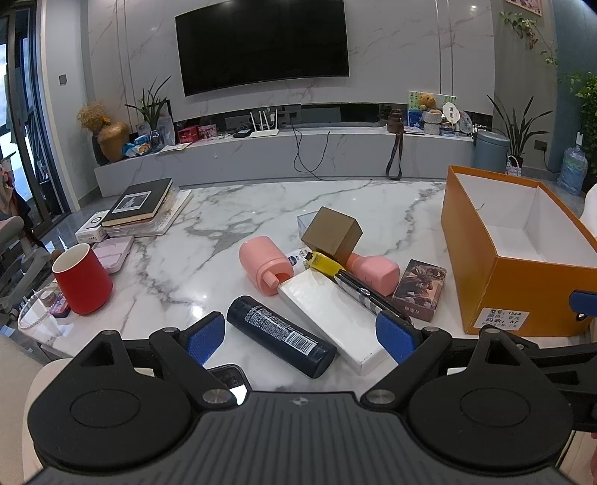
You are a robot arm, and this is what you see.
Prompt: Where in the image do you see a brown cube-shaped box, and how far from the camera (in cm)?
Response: column 332, row 233, 36.7 cm

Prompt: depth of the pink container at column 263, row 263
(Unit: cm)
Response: 35.3 cm

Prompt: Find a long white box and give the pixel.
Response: column 332, row 317

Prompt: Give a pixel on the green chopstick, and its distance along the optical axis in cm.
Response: I can't answer that: there isn't a green chopstick in the photo.

